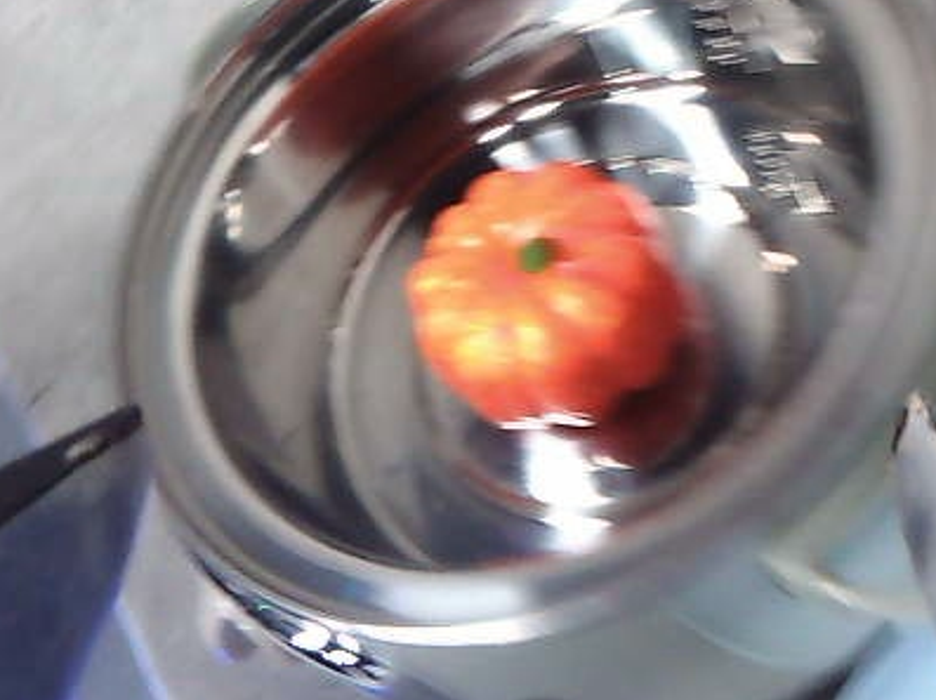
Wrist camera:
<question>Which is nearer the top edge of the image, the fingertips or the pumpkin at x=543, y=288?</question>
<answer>The pumpkin at x=543, y=288.</answer>
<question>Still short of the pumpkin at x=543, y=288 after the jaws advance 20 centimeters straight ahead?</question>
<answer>No.</answer>
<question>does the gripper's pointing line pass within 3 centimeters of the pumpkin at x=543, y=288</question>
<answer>No.</answer>
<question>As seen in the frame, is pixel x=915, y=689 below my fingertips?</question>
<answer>Yes.</answer>
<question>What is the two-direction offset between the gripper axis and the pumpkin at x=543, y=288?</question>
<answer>0.5 centimeters right, 5.0 centimeters down.</answer>
